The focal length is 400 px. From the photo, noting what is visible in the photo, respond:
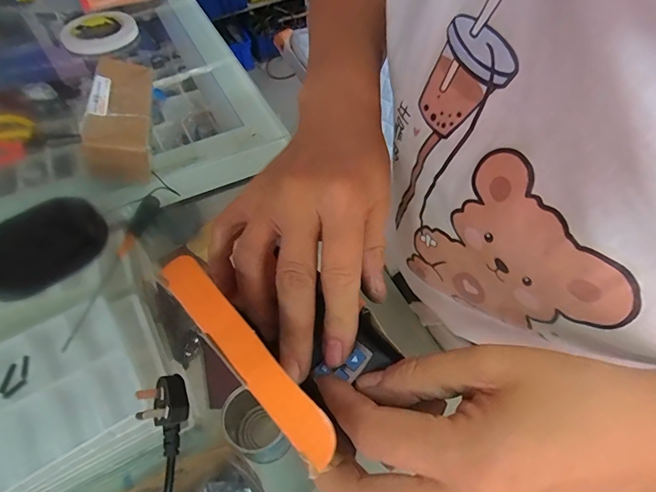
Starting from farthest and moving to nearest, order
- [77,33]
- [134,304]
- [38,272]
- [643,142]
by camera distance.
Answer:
[77,33] > [134,304] > [38,272] > [643,142]

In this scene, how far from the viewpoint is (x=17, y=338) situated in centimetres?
49.0

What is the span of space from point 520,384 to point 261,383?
0.306ft

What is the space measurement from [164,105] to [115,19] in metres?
0.154

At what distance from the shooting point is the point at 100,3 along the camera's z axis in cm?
71.4

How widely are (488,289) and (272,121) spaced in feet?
1.281

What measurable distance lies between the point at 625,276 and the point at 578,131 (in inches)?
2.33

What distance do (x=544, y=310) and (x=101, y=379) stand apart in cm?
49.0

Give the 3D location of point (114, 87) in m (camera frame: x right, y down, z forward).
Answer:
(-0.248, -0.183, 0.475)

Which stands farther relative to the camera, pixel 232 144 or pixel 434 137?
pixel 232 144

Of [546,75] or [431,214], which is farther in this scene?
[431,214]

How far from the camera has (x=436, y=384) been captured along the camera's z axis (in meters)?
0.155

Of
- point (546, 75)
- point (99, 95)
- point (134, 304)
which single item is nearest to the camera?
point (546, 75)

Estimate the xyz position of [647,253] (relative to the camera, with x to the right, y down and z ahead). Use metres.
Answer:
(0.117, 0.003, 0.150)

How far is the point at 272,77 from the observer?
210.8cm

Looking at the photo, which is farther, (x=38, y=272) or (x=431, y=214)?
(x=38, y=272)

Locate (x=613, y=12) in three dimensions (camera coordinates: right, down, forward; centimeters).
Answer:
(9.8, -8.0, 14.3)

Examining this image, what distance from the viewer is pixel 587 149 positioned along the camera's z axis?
15.9 cm

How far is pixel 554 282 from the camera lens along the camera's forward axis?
0.588 feet

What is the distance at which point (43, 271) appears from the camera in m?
0.366

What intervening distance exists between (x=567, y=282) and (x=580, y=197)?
3.6cm

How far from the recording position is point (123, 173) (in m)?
0.469

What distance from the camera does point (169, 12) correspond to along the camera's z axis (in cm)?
76.0
